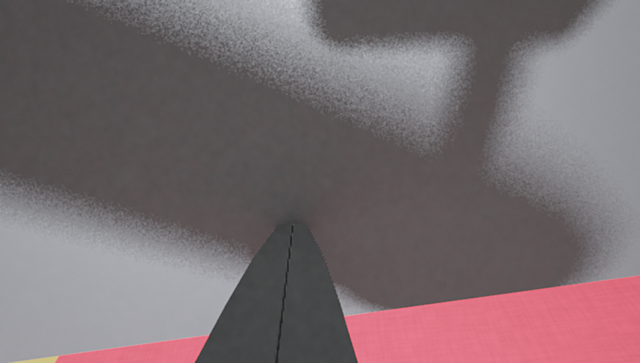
How far is the spot at pixel 156,150 from where the picture was taken, in centimetres? Just the number.

8.7

How far is the spot at pixel 575,321 from where the picture was taken, in centimetres? Just the number.

40.6

How far is the spot at pixel 456,358 from where the picture was taken, in centimetres? Just the number.

41.2

How far is the spot at pixel 578,327 from where the picture was taken, in centimetres? Just the number.

40.1

